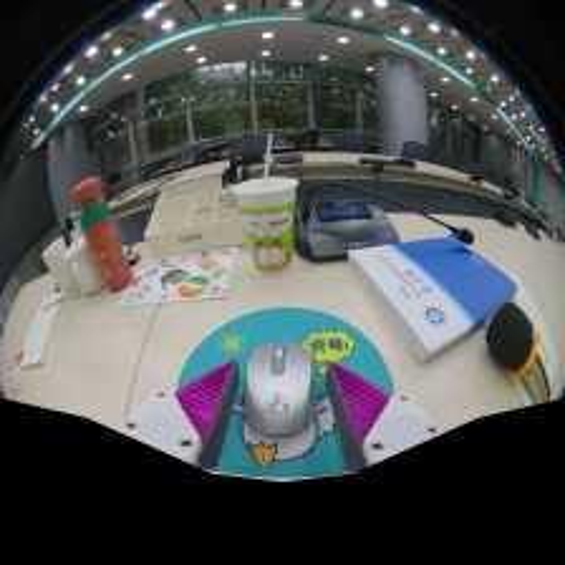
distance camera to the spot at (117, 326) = 26.8 centimetres.
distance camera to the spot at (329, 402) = 17.8 centimetres.
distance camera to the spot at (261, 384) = 16.7 centimetres.
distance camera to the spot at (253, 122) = 386.0 centimetres.
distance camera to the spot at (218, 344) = 24.1 centimetres.
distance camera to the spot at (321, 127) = 415.9 centimetres.
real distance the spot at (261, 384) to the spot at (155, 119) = 551.7 centimetres.
